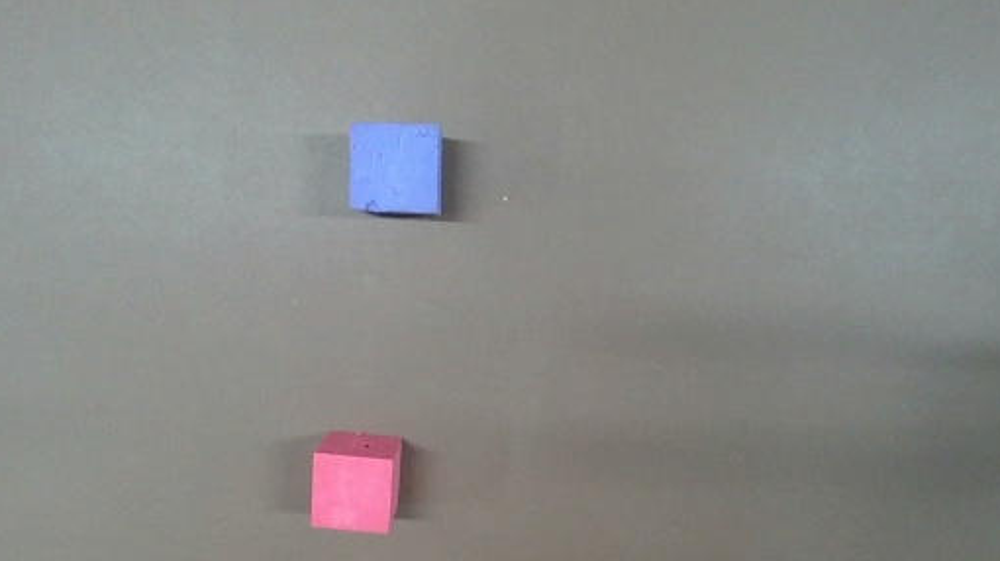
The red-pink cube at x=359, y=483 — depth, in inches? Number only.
22.4
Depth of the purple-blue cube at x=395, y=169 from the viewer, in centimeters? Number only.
52.4
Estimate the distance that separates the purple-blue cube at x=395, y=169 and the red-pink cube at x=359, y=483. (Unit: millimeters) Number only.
229
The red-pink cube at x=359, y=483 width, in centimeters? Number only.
6.5
